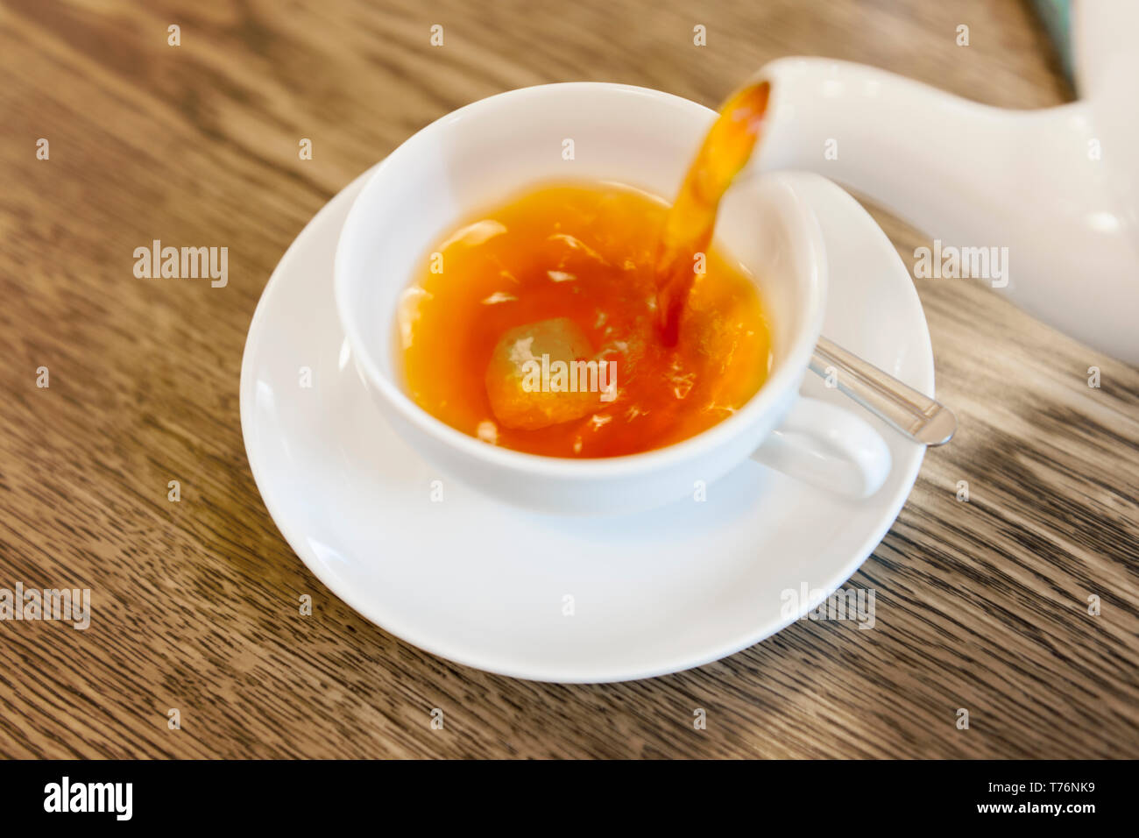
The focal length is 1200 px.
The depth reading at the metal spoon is 267 millimetres.
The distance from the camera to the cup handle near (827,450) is 247 millimetres.
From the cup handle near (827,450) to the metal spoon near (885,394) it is 29 millimetres.
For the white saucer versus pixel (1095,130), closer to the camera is pixel (1095,130).
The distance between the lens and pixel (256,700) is 265 millimetres.
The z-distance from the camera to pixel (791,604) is 247 millimetres.
